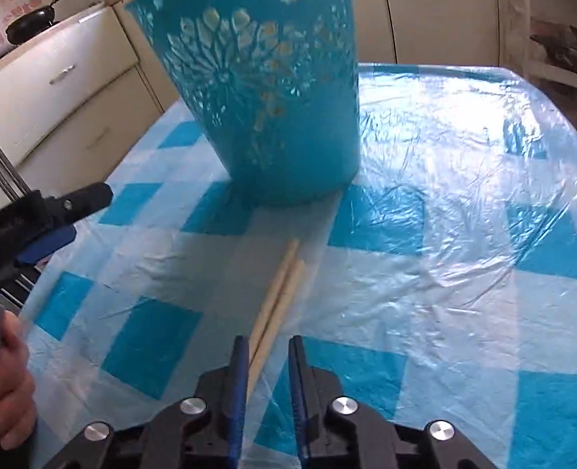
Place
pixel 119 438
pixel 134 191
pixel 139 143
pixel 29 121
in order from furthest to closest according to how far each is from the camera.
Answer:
pixel 29 121 → pixel 139 143 → pixel 134 191 → pixel 119 438

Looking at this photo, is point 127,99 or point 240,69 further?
point 127,99

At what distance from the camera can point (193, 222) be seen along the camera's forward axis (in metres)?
0.225

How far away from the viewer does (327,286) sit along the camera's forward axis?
0.532 ft

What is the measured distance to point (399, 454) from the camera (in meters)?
0.057

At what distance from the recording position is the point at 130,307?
0.184m

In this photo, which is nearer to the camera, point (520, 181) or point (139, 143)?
point (520, 181)

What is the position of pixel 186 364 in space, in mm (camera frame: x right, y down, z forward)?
(-53, 67, 147)

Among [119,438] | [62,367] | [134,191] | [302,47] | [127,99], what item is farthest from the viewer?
[127,99]

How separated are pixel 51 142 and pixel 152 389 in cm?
116.2

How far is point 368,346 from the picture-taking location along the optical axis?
0.134 m

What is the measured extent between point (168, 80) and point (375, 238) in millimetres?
1427

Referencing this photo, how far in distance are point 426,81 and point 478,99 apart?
0.065 m

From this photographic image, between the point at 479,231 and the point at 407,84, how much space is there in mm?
212

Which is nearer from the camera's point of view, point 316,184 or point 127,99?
point 316,184

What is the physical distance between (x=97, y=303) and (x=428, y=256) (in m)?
0.220

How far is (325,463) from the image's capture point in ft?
0.186

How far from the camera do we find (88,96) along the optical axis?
0.982 m

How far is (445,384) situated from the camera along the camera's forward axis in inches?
4.40

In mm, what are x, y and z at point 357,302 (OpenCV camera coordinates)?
(35, 34, 152)

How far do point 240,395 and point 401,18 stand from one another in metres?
1.107

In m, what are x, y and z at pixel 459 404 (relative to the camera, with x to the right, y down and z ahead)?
(0.074, 0.069, 0.103)

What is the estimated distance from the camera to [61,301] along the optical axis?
0.204 metres
